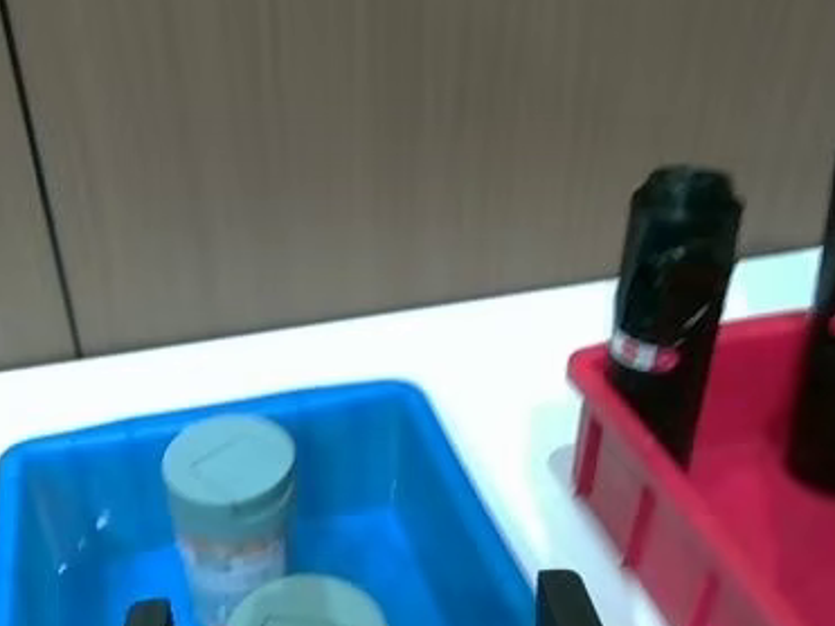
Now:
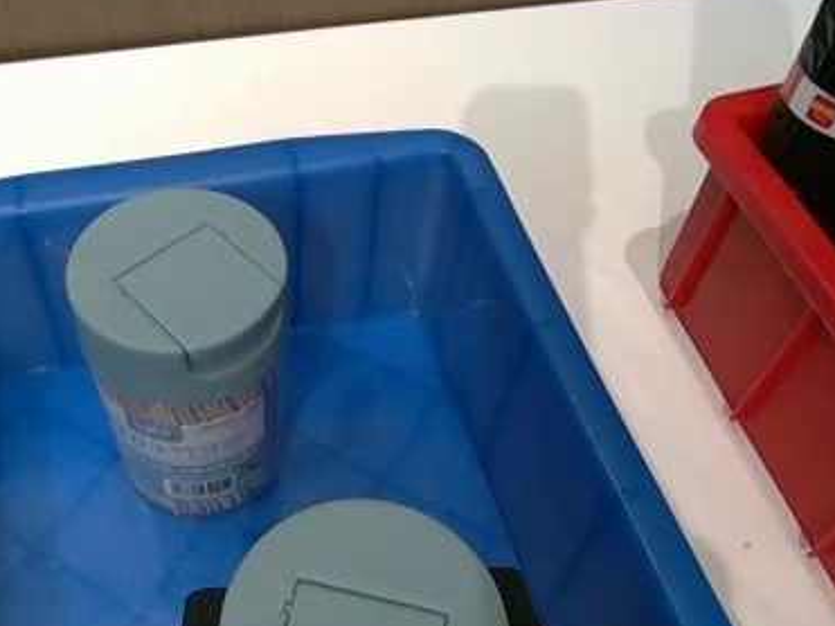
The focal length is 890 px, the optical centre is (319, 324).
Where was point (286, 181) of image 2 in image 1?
[294, 413]
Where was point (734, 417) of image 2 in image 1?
[624, 564]
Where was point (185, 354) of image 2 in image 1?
[233, 504]
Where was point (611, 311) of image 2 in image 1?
[537, 504]
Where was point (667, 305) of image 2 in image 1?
[575, 494]
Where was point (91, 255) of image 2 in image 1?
[177, 453]
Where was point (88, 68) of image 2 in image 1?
[163, 357]
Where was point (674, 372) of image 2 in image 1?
[583, 543]
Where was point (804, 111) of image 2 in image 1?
[618, 353]
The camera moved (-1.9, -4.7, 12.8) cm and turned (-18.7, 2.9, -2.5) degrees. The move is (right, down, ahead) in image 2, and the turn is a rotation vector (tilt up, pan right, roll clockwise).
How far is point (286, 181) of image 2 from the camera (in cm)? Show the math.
In image 1: (294, 413)
Lens distortion: small
Without the rotation = (294, 413) rotated by (18.7, -2.9, 2.5) degrees = (250, 116)
Parallax in y = 116 − 181 = -65 px
Pixels from centre = 116 − 324 = -208 px
Depth = (focal length × move down − pixels from centre × move ahead) / parallax = (890 × (-4.7) − (-208) × 12.8) / (-65) = (-4183 − (-2662.4)) / (-65) = -1520.6 / (-65) = 23.4 cm
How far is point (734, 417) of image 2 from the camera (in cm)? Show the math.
In image 1: (624, 564)
Lens distortion: small
Without the rotation = (624, 564) rotated by (18.7, -2.9, 2.5) degrees = (561, 278)
Parallax in x = 561 − 734 = -173 px
Pixels from centre = 561 − 319 = 242 px
Depth = (focal length × move right − pixels from centre × move ahead) / parallax = (890 × (-1.9) − 242 × 12.8) / (-173) = (-1691 − 3097.6) / (-173) = -4788.6 / (-173) = 27.7 cm
